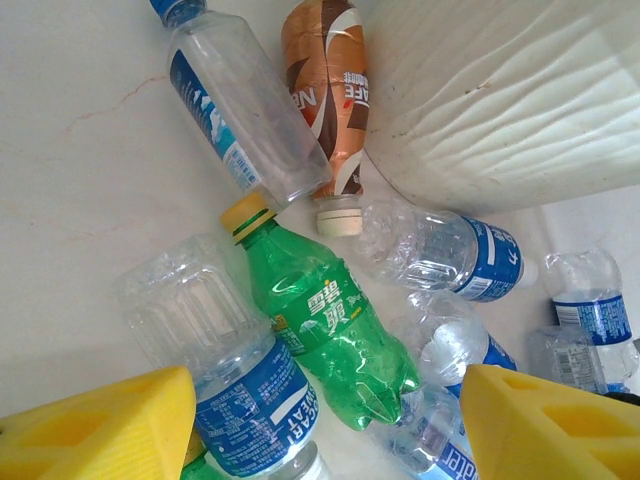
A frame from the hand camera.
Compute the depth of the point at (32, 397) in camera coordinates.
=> 0.202 m
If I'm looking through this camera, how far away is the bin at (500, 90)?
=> 0.215 m
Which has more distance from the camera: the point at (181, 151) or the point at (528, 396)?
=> the point at (181, 151)
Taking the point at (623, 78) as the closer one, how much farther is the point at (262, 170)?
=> 0.061 m
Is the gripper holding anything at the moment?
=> No, there is nothing held between its fingers.
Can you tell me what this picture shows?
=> Several plastic drink bottles lie scattered on a pale floor beside a large off-white textured container, with two yellow gripper fingers at the bottom edge.
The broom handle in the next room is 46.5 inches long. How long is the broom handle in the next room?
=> The broom handle is 46.5 inches long.
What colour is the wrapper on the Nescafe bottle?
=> Mostly brown
